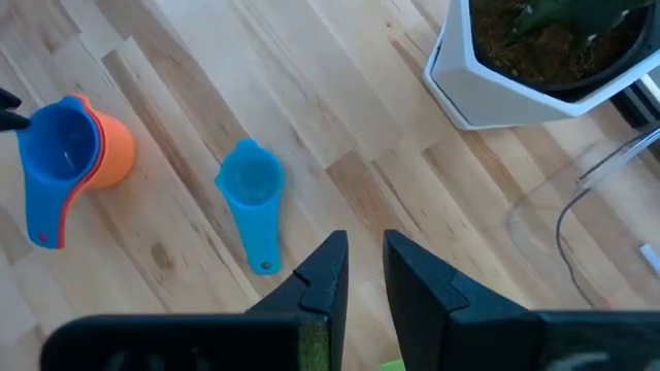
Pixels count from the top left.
<question>What translation vector, in meters, points from the camera to the teal cup? Axes: x right, y down, z forward.</question>
<answer>(-0.088, -0.001, 0.339)</answer>
